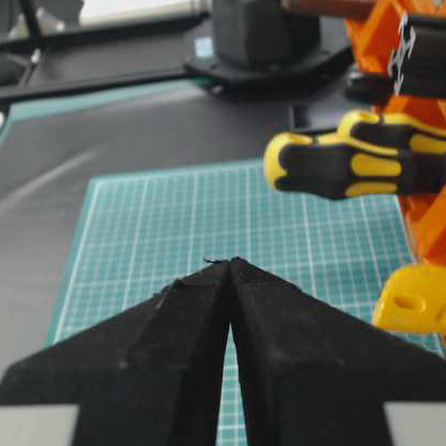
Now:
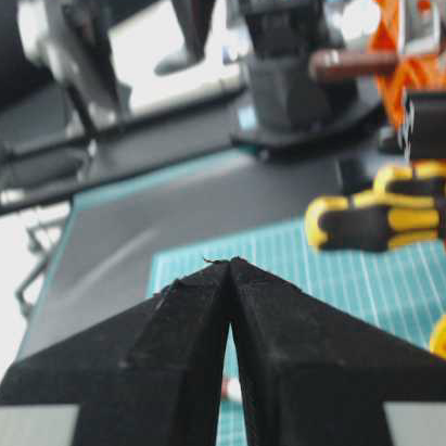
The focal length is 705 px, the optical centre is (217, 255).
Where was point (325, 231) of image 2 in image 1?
[284, 168]
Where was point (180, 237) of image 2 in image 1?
[120, 162]
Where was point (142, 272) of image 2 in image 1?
[77, 194]
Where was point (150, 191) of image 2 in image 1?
[93, 110]
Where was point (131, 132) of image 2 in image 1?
[79, 45]
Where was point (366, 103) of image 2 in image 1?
[327, 50]
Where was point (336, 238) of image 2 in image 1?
[294, 178]
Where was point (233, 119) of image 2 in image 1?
[189, 47]
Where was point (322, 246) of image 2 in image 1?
[278, 185]
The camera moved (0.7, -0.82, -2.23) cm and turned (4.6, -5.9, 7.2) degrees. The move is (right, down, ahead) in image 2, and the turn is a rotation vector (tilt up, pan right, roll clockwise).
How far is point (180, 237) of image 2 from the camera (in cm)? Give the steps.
Match in image 1: (120, 162)
Lens distortion: small
Without the rotation = (120, 162) rotated by (-4.6, 5.9, -7.2) degrees = (186, 228)
Parallax in y = 228 − 237 = -9 px, too small to triangulate
Estimated depth ≈ 71.7 cm
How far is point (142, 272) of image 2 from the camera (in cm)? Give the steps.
Match in image 1: (77, 194)
Lens distortion: small
Without the rotation = (77, 194) rotated by (-4.6, 5.9, -7.2) degrees = (148, 264)
Parallax in y = 264 − 272 = -8 px, too small to triangulate
Estimated depth ≈ 68.8 cm
